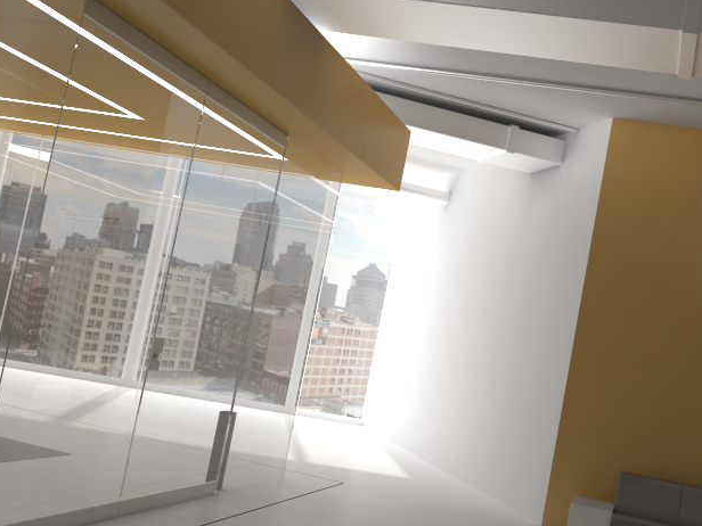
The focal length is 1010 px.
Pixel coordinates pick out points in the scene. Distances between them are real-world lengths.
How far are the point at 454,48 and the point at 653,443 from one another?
4.60m

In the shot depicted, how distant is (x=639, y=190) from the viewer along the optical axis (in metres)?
10.8

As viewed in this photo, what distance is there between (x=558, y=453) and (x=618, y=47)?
5.05 metres

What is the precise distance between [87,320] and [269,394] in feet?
11.6

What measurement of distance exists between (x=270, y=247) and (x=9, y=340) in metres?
3.71

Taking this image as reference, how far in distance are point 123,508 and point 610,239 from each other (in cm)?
596

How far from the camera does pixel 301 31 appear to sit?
7.88 meters

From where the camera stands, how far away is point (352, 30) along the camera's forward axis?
8.23 meters

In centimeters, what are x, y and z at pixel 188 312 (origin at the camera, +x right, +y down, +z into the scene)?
(-127, 39, 799)

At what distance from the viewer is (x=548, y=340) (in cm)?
1146

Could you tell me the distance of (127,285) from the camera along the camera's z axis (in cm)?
704

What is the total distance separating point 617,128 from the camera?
11.0 m

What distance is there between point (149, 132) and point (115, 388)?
1.79m

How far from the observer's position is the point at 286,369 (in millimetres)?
10268

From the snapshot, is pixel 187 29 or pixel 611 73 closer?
pixel 187 29

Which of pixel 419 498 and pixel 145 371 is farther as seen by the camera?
pixel 419 498

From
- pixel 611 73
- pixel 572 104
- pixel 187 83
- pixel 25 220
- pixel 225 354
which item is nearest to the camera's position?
pixel 25 220

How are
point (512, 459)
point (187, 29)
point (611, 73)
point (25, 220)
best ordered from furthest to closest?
point (512, 459) > point (611, 73) > point (187, 29) > point (25, 220)

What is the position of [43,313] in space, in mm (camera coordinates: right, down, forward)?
(-1837, 303, 6170)

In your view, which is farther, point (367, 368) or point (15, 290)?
point (367, 368)

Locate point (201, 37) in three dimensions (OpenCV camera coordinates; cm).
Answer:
(-95, -144, 647)

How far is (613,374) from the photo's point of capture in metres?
10.7

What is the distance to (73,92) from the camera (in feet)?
19.9
